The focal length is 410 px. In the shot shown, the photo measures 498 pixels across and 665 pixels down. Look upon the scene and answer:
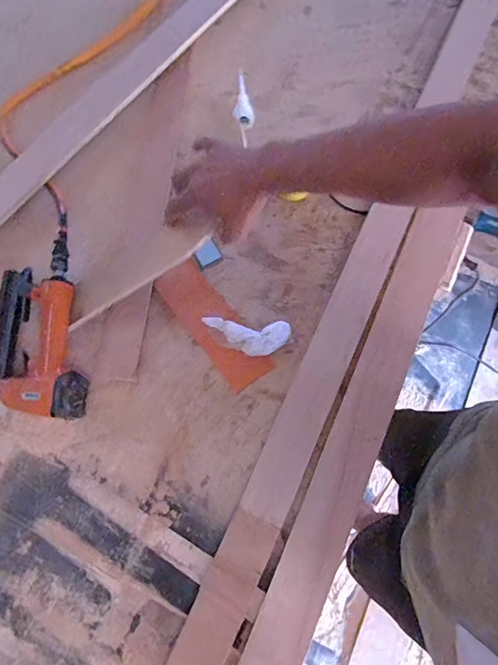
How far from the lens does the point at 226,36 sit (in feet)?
2.50

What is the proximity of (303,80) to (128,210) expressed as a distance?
40.6cm

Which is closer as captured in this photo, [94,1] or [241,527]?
[241,527]

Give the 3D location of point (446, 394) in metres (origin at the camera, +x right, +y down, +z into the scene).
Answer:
(0.672, 0.211, 1.383)

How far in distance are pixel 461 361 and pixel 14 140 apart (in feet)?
4.65

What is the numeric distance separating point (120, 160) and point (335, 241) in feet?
1.31

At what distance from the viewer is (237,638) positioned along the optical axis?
1.692 ft

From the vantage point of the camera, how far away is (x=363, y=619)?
1217 mm

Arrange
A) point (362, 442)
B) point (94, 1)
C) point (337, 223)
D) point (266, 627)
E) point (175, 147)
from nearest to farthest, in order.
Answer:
point (266, 627) < point (362, 442) < point (337, 223) < point (175, 147) < point (94, 1)

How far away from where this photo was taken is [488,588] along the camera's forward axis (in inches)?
10.86

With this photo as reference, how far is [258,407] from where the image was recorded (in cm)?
59.1

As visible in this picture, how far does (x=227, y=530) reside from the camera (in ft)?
1.78

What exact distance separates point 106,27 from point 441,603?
1503 mm

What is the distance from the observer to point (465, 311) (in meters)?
1.43

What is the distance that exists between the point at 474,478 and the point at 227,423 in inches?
12.97

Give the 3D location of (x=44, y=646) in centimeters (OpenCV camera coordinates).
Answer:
(-25.9, 39.7, 51.5)

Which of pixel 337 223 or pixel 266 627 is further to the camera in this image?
pixel 337 223

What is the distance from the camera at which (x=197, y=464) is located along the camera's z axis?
0.56 meters

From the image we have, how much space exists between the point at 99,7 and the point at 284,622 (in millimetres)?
1520

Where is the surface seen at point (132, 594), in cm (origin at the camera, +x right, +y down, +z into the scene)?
(-15.2, 34.1, 53.0)

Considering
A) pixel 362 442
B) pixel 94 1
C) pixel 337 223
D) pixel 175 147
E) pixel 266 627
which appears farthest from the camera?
pixel 94 1

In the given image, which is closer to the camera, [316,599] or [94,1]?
[316,599]

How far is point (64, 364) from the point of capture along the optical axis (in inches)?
23.00
